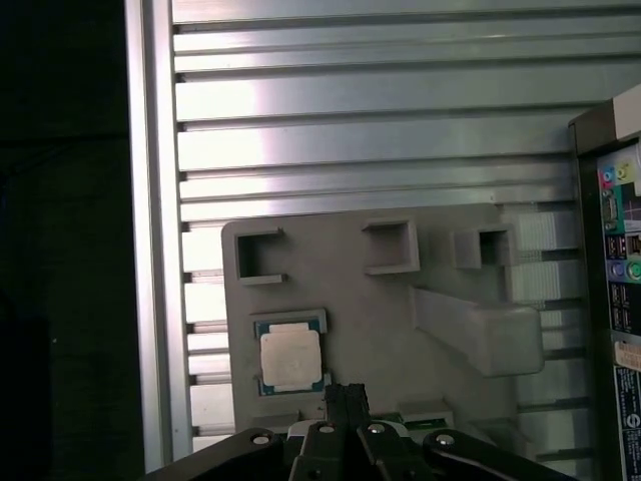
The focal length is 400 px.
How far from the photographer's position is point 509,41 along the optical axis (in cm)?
32.1

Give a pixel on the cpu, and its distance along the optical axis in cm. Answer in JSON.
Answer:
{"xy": [290, 356], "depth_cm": 28.8}

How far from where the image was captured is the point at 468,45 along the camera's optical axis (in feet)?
1.05

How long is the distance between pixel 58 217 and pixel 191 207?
3.385 ft

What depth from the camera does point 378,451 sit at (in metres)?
0.10

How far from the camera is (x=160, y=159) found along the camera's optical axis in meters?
0.31

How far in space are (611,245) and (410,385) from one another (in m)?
0.18

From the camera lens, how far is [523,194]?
318 mm

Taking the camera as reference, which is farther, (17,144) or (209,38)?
(17,144)

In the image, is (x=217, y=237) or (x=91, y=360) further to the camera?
(x=91, y=360)

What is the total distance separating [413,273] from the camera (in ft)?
1.01

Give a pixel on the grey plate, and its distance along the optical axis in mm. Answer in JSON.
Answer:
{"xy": [370, 300], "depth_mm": 306}

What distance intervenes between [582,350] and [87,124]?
4.142 ft

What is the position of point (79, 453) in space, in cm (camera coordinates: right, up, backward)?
(-67.5, -58.5, -110.5)

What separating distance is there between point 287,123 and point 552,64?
0.22 meters

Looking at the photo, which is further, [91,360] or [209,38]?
[91,360]

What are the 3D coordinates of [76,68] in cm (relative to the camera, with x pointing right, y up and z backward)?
(-69.5, 50.8, -112.4)

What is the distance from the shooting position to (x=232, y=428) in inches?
12.07

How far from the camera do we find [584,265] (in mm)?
302
